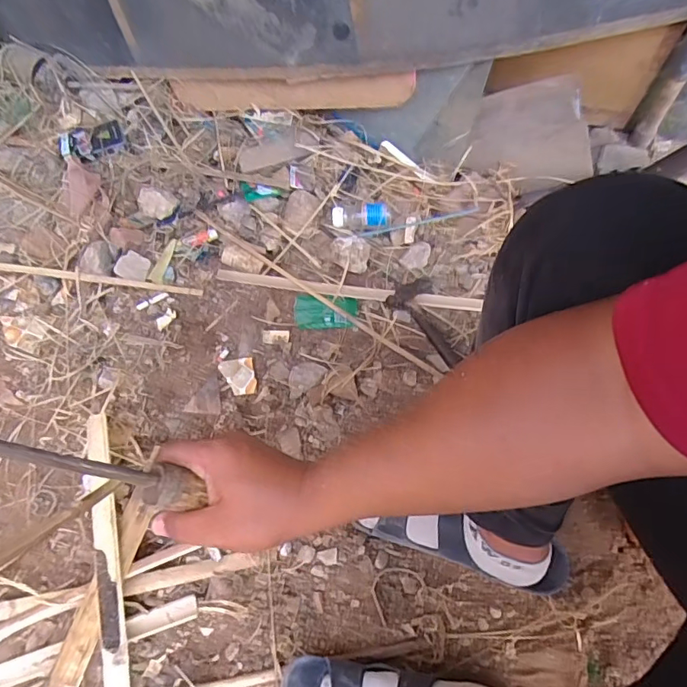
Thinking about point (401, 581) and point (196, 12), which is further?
point (196, 12)

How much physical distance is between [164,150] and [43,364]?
1.388 feet

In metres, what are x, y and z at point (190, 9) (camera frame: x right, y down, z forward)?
(-0.243, -0.529, 0.793)

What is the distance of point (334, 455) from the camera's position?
1.145ft

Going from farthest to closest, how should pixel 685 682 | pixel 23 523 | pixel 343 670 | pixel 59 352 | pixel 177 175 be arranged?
1. pixel 177 175
2. pixel 59 352
3. pixel 23 523
4. pixel 343 670
5. pixel 685 682

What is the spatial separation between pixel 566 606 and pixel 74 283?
844mm

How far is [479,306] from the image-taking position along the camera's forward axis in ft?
2.584

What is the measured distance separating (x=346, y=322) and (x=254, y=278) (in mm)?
167

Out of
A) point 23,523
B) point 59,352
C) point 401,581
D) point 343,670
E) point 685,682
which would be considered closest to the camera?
point 685,682

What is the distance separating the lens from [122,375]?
2.493 ft

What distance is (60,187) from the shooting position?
2.815 feet

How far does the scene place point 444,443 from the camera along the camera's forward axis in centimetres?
30.9

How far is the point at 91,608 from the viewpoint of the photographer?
587mm

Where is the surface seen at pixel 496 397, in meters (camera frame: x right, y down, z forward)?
(0.089, 0.031, 0.291)

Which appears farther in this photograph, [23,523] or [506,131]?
[506,131]

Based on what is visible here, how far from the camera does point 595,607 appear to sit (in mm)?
604

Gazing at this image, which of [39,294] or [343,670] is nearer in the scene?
[343,670]

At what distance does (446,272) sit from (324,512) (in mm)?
540

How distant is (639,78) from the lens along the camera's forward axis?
822 mm

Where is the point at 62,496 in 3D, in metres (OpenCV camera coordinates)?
(-0.382, 0.209, 0.683)

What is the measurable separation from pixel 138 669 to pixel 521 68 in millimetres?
962

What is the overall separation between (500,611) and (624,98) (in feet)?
2.740

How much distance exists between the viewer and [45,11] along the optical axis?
926mm
